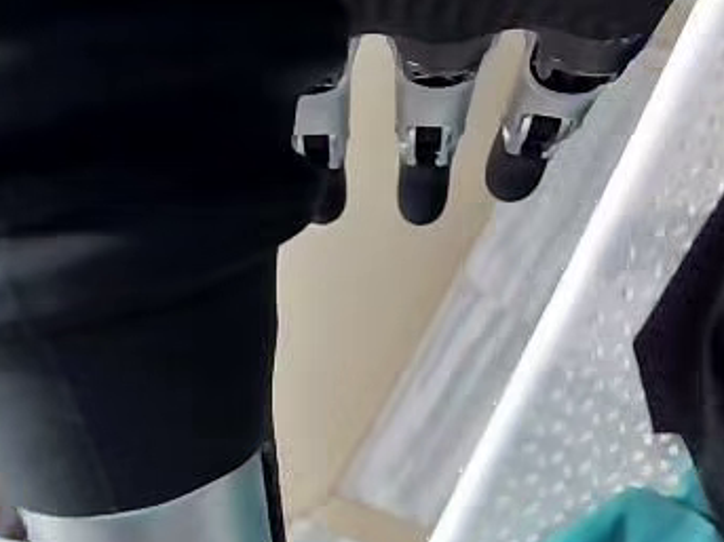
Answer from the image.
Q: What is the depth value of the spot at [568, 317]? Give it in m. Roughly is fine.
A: 0.28
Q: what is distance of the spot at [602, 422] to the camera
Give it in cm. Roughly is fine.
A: 29
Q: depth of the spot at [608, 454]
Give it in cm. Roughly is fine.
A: 30
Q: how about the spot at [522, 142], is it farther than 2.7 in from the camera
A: yes
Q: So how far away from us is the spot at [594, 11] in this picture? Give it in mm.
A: 90
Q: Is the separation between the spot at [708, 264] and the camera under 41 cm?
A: yes
